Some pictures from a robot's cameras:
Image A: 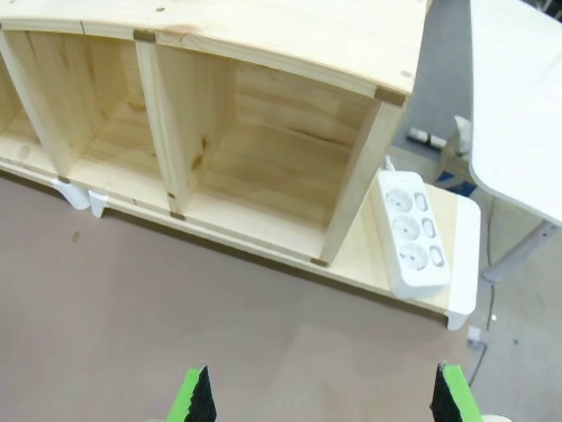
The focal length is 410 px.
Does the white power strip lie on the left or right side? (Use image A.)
right
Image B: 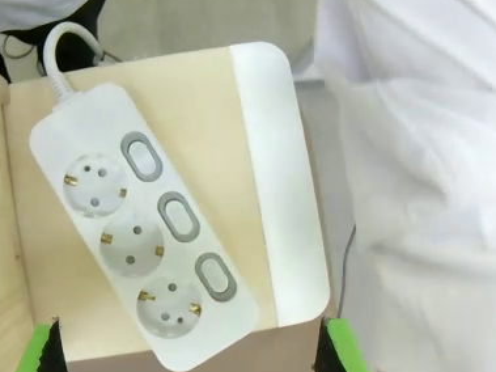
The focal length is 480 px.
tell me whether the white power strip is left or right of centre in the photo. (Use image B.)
left
